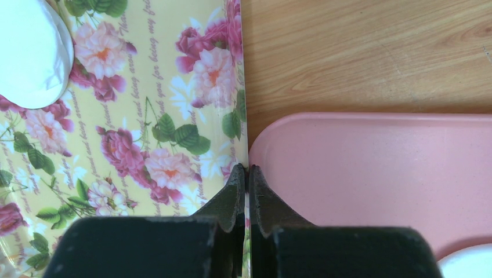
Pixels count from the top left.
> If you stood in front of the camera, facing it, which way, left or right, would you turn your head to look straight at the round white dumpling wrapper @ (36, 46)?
right
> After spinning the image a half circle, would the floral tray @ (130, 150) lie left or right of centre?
right
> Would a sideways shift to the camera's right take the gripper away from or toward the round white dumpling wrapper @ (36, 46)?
away from
